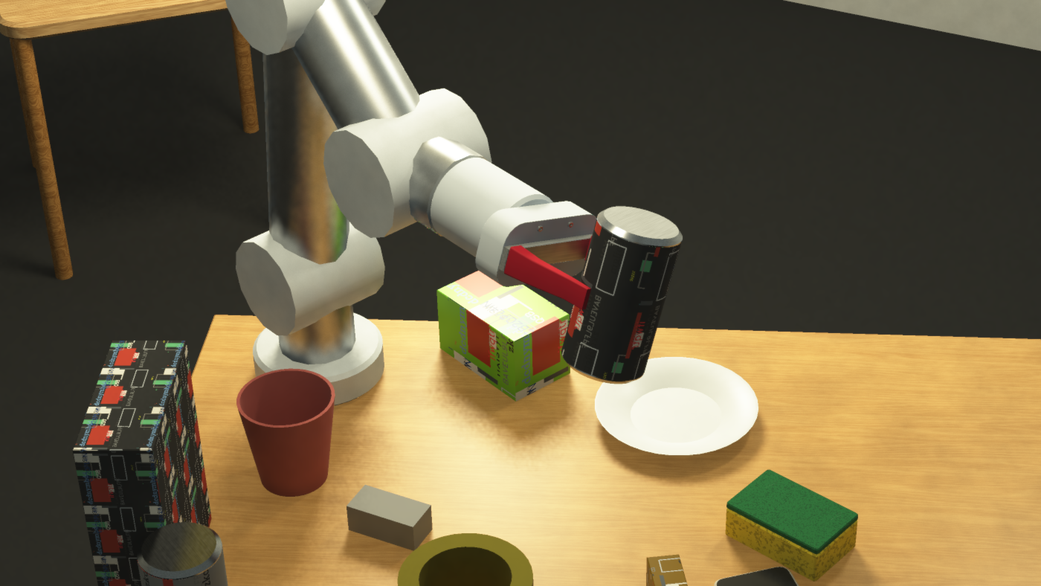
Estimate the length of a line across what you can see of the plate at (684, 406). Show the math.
True span ≈ 15.2 cm
Opposite edges: (595, 406), (758, 406)
Apparent span = 758 - 595 = 163 px
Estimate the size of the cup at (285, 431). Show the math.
True span ≈ 11.4 cm
Opposite edges: (285, 369), (285, 496)
Apparent span = 496 - 369 = 127 px
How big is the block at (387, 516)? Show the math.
True span ≈ 7.6 cm
Opposite edges: (348, 504), (431, 530)
Apparent span = √((431 - 348)² + (530 - 504)²) = 87 px
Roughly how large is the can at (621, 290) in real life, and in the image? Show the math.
True span ≈ 13.3 cm
Opposite edges: (596, 380), (644, 210)
Apparent span = √((644 - 596)² + (380 - 210)²) = 177 px
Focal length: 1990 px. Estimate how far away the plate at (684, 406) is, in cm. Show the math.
Distance from the camera = focal length × true span / apparent span = 1990 × 15.2 / 163 = 185.6 cm
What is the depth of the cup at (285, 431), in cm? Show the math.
Distance from the camera = focal length × true span / apparent span = 1990 × 11.4 / 127 = 178.6 cm
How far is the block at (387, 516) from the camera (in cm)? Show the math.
Distance from the camera = focal length × true span / apparent span = 1990 × 7.6 / 87 = 173.8 cm
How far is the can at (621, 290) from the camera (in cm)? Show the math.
Distance from the camera = focal length × true span / apparent span = 1990 × 13.3 / 177 = 149.5 cm
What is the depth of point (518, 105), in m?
3.688
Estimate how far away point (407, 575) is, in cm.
162.4
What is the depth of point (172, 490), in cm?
160.4
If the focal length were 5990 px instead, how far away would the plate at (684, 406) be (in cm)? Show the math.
Distance from the camera = focal length × true span / apparent span = 5990 × 15.2 / 163 = 558.6 cm
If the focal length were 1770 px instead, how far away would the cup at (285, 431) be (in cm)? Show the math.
Distance from the camera = focal length × true span / apparent span = 1770 × 11.4 / 127 = 158.9 cm
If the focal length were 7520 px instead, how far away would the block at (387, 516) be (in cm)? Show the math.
Distance from the camera = focal length × true span / apparent span = 7520 × 7.6 / 87 = 656.9 cm
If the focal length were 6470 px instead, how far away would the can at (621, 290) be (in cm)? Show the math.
Distance from the camera = focal length × true span / apparent span = 6470 × 13.3 / 177 = 486.2 cm
